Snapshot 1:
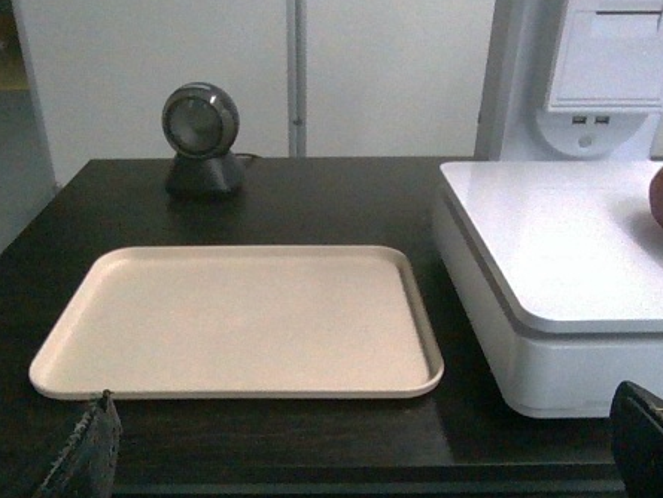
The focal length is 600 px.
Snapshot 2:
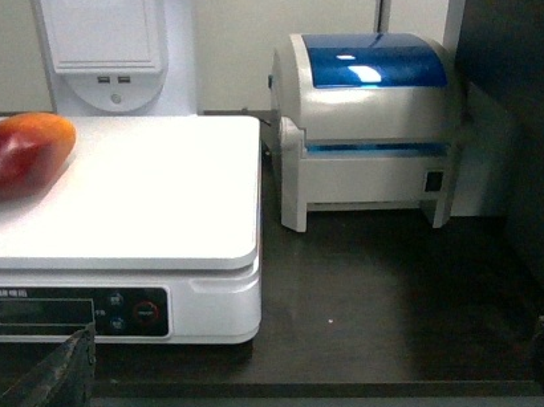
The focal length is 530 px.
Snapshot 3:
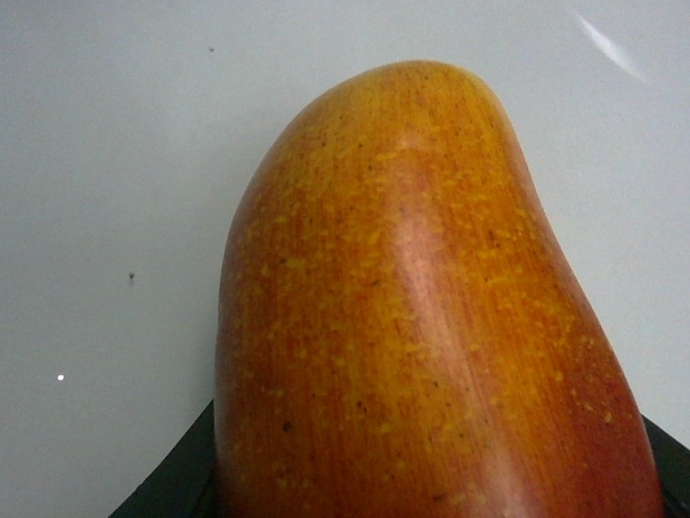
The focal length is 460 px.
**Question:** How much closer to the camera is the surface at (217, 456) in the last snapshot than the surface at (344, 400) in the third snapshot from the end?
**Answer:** 13.9 in

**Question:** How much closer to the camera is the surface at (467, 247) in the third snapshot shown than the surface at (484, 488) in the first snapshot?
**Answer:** 12.3 in

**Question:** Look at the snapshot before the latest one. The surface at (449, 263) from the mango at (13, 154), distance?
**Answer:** About 14.8 in

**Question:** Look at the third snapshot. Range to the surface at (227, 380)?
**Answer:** About 2.3 in

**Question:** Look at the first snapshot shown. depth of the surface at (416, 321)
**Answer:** About 19.7 in

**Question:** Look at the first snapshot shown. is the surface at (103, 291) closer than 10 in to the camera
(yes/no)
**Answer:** No

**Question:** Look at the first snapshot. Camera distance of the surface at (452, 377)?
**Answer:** About 17.3 in

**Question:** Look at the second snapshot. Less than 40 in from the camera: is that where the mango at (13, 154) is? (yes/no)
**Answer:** Yes

